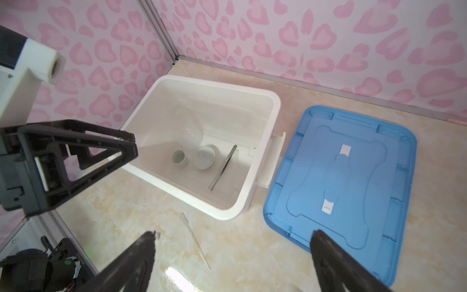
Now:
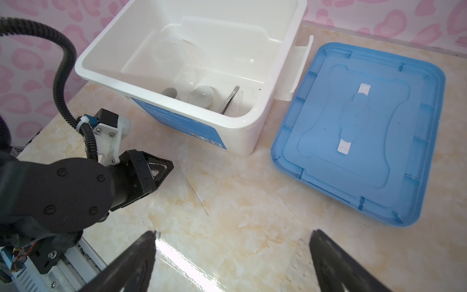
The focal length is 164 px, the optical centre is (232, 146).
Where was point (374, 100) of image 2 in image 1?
[355, 160]
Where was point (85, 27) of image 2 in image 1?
[112, 93]
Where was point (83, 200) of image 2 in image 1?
moved
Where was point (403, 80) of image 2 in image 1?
[381, 141]
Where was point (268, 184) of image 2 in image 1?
[262, 240]
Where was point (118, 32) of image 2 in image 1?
[139, 118]
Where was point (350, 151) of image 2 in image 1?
[333, 211]
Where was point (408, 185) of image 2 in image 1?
[386, 247]
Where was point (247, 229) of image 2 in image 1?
[243, 283]
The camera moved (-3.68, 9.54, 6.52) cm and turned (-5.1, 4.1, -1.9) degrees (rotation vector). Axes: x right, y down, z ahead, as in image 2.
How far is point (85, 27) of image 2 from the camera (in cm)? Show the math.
Match in image 1: (112, 93)
Lens distortion: small, but non-square pixels can throw off triangulation
Estimated depth ≈ 53.3 cm
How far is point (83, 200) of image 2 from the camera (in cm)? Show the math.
Match in image 1: it moved, so can't triangulate
Estimated depth ≈ 13.9 cm
